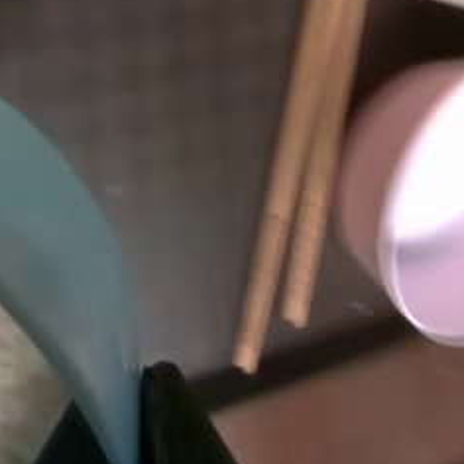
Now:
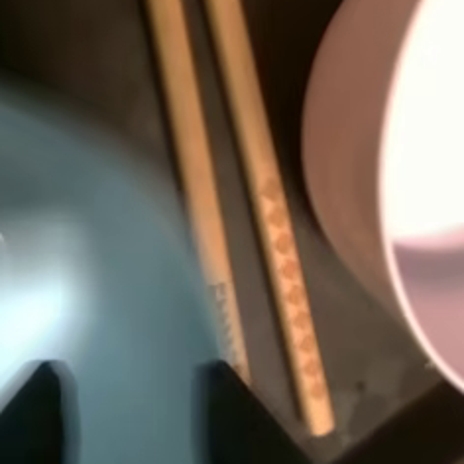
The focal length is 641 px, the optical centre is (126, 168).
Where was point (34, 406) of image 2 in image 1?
on the gripper
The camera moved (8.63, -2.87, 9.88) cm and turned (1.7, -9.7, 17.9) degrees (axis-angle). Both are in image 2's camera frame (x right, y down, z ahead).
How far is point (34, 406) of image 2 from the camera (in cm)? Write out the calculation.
Match in image 1: it moves with the camera, so can't triangulate
Depth by eye ~ 7.6 cm
